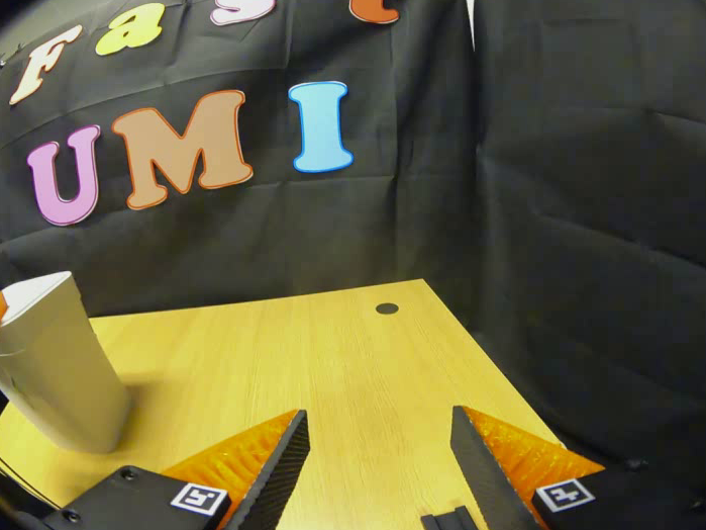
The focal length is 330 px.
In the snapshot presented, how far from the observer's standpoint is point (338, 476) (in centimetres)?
34.2

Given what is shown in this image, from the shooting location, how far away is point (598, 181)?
60.8 centimetres

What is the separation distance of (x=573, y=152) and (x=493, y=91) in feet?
1.173

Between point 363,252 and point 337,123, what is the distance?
42.9cm

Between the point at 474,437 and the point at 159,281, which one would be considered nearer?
the point at 474,437

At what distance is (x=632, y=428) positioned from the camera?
525 mm

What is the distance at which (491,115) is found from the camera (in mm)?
873

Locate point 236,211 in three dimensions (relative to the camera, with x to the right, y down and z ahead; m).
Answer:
(-0.314, -0.170, 0.860)

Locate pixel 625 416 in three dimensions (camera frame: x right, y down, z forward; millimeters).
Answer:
(715, 420, 556)

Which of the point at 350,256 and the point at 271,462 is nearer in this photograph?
the point at 271,462

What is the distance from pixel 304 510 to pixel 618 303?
799mm

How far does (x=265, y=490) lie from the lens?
3.05 inches

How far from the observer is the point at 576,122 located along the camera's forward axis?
0.617m

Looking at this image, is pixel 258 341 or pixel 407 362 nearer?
pixel 407 362

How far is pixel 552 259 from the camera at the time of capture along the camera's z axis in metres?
0.785

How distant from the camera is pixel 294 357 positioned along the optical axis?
617 mm

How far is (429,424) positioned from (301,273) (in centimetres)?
63.9

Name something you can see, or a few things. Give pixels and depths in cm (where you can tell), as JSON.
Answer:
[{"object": "small dark fitting", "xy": [452, 527], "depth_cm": 23.8}, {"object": "bin", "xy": [54, 372]}, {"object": "table", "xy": [342, 381], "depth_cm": 53.6}]
